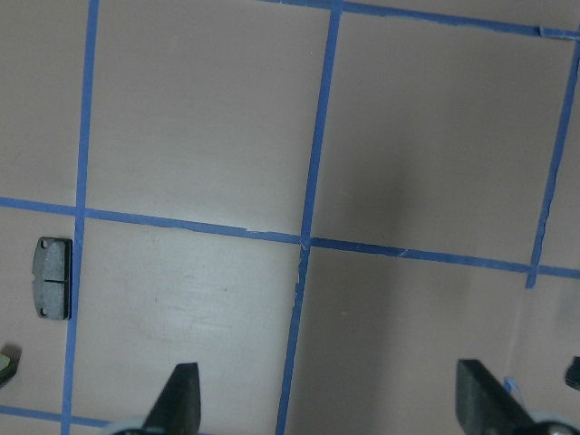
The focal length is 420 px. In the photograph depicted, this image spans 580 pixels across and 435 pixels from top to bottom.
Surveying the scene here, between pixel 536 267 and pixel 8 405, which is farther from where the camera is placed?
pixel 8 405

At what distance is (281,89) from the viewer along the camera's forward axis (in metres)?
0.424

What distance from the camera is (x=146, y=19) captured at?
1.369 ft

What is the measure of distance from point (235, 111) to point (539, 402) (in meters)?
0.464

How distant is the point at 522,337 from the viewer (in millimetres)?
458

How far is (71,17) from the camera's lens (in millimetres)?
418

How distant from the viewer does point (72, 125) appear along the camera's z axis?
0.433m

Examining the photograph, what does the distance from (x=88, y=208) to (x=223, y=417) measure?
27.7 centimetres

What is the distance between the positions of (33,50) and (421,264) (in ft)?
1.504

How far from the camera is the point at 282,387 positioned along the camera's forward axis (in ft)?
1.546

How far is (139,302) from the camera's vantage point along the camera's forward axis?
0.460 m

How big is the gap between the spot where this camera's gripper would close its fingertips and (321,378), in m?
0.332

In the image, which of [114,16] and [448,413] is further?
[448,413]

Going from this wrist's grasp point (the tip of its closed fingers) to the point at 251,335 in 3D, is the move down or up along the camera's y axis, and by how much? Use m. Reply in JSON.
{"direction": "down", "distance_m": 0.073}

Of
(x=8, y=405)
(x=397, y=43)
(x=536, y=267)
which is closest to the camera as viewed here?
(x=397, y=43)

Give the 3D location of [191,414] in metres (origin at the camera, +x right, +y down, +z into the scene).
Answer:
(-0.033, 0.063, 0.134)

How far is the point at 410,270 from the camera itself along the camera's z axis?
44.9 centimetres

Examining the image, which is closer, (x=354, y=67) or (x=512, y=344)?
(x=354, y=67)

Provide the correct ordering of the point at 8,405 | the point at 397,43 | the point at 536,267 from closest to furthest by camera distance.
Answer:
the point at 397,43
the point at 536,267
the point at 8,405

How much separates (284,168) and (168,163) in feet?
0.397

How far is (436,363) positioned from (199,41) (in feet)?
1.392

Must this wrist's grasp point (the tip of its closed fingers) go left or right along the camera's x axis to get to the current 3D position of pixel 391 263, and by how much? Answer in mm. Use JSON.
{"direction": "right", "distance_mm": 93}

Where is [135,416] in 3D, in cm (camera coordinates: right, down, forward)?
(-18.2, 22.9, 48.0)

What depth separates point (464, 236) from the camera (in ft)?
1.452

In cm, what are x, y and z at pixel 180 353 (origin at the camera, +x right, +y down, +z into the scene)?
(-12.6, 15.3, 46.8)

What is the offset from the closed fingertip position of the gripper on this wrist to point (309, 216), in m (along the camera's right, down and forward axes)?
(0.005, -0.059, 0.282)

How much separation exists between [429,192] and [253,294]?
21.6 cm
